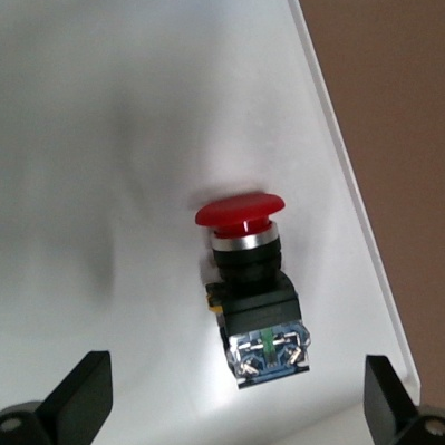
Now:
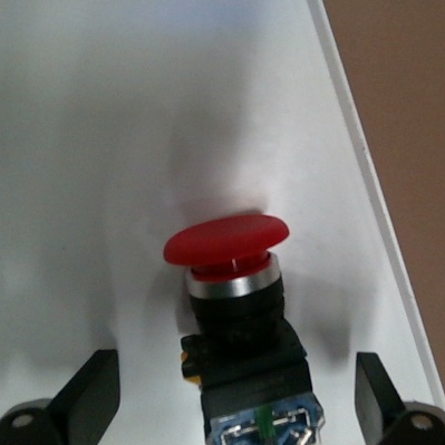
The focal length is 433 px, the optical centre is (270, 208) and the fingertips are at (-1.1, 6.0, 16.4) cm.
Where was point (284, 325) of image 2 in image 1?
[281, 273]
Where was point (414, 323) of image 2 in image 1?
[381, 279]
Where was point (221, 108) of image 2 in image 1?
[233, 116]
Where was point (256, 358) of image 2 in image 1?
[261, 295]
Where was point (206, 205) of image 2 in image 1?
[223, 186]
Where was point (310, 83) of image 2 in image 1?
[301, 95]
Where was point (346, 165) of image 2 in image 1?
[327, 157]
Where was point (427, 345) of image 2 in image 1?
[391, 294]
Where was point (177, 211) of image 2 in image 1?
[201, 190]
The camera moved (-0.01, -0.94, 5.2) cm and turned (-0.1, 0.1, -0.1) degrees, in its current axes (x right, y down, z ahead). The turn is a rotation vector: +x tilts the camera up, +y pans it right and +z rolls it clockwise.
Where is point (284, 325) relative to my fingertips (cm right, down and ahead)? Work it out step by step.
Match in image 1: (281, 273)
Lens distortion: small
With the camera's turn undone = (281, 273) rotated by (0.1, -0.1, 0.1) degrees = (280, 272)
Parallax in y = 272 - 325 = -53 px
Pixels from centre = 272 - 208 = 64 px
Depth = (focal length * move down - pixels from centre * move ahead) / parallax = (433 * (-0.94) - 64 * 5.2) / (-53) = (-407.02 - 332.8) / (-53) = -739.82 / (-53) = 14.0 cm
Right of the camera = (x - centre x) * depth / focal length = (284 - 270) * 14.0 / 433 = 0.5 cm
Down from the camera = (y - centre y) * depth / focal length = (325 - 208) * 14.0 / 433 = 3.8 cm
From the fingertips = (right, down, depth) - fingertips = (0.5, 3.8, 14.0) - (-1.1, 6.0, 16.4) = (1.6, -2.2, -2.4) cm
Between the fingers? no
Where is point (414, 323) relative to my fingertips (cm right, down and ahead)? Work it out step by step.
Match in image 1: (381, 279)
Lens distortion: small
With the camera's turn undone = (381, 279) rotated by (0.1, -0.1, 0.1) degrees = (380, 278)
Parallax in y = 278 - 323 = -45 px
Pixels from centre = 278 - 208 = 70 px
Depth = (focal length * move down - pixels from centre * move ahead) / parallax = (433 * (-0.94) - 70 * 5.2) / (-45) = (-407.02 - 364) / (-45) = -771.02 / (-45) = 17.1 cm
Right of the camera = (x - centre x) * depth / focal length = (414 - 270) * 17.1 / 433 = 5.7 cm
Down from the camera = (y - centre y) * depth / focal length = (323 - 208) * 17.1 / 433 = 4.5 cm
From the fingertips = (right, down, depth) - fingertips = (5.7, 4.5, 17.1) - (-1.1, 6.0, 16.4) = (6.8, -1.5, 0.7) cm
Between the fingers? no
